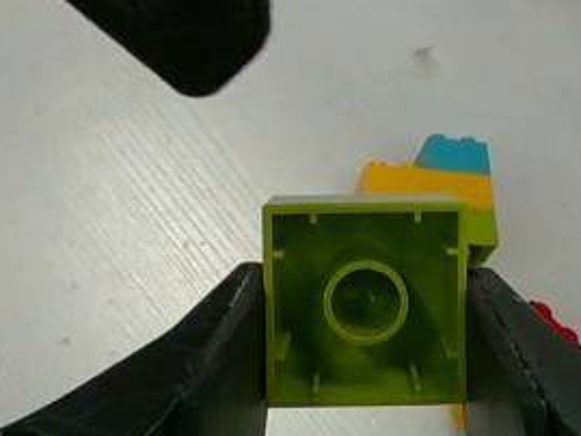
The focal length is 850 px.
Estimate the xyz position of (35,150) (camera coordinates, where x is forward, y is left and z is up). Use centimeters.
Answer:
(41.2, 12.0, 3.3)

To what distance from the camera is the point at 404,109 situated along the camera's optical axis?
45.7cm

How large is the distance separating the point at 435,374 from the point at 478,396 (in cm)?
2.1

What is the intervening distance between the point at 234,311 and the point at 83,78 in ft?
1.11

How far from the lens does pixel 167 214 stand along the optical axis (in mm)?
407

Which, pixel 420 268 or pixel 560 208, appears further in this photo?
pixel 560 208

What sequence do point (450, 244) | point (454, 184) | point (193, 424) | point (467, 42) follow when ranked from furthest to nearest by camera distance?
point (467, 42) → point (454, 184) → point (450, 244) → point (193, 424)

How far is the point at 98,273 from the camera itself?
389 millimetres

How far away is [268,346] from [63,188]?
0.953ft

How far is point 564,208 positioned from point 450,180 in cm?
8.1

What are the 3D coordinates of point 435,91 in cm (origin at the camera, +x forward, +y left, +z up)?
(46.5, -8.0, 7.0)

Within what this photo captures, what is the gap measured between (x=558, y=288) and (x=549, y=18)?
0.18 meters

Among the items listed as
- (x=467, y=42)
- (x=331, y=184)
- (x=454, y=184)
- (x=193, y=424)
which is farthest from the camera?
(x=467, y=42)

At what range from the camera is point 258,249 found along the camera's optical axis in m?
0.41

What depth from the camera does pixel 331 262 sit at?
13.6 centimetres

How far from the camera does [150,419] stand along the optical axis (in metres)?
0.08

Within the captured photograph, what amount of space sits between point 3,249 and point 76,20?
0.438 feet

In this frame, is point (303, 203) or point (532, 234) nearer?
point (303, 203)

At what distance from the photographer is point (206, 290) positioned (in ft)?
1.29

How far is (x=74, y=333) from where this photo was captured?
37.5cm

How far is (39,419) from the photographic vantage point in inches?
3.43

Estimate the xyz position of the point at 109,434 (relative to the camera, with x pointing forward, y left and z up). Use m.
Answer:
(0.080, 0.016, -0.019)

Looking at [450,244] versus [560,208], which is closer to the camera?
[450,244]
